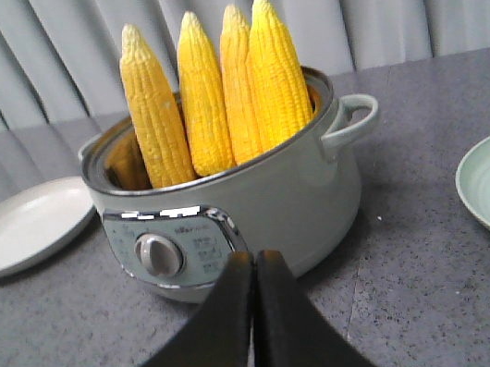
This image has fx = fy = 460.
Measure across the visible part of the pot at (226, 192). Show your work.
Real size ≈ 21.9 cm
Edge pixels: (103, 227), (354, 157)
Size in the image = √((354 − 103)² + (227 − 157)²) = 261 px
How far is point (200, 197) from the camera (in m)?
0.324
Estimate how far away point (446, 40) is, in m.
0.733
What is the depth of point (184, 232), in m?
0.333
